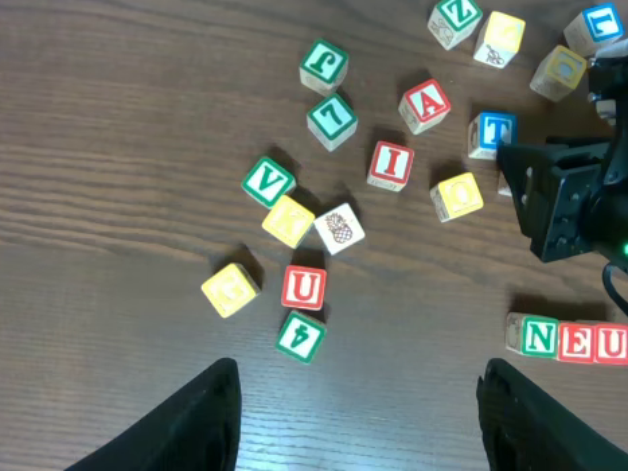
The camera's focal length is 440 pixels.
If pixel rows were numbered from the bottom of the photo upward, which of the yellow-faced cube located at (289, 220) or the K-sided block located at (424, 108) would sit on a lower-numbered row? the yellow-faced cube
Pushing the K-sided block located at (424, 108) from its left side in the image, would it travel toward the middle or the edge of the photo? the edge
If the photo were a map with north at the top, would the yellow-faced cube located at (289, 220) be south of the K-sided block located at (424, 108)? yes
Moving leftward in the image from the yellow-faced cube located at (289, 220), is the gripper heading toward or away from the K-sided block located at (424, 108)? away from
